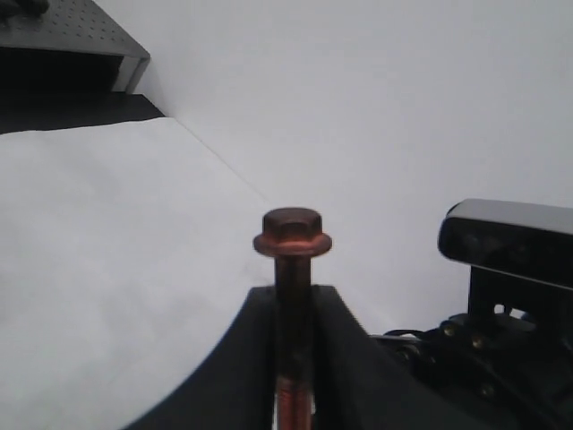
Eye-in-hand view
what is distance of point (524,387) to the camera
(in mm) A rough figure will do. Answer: 164
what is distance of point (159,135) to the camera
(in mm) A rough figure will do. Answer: 650
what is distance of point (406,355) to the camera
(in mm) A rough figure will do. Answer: 184
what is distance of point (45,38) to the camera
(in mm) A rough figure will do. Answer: 551
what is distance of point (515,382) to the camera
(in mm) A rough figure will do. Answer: 167
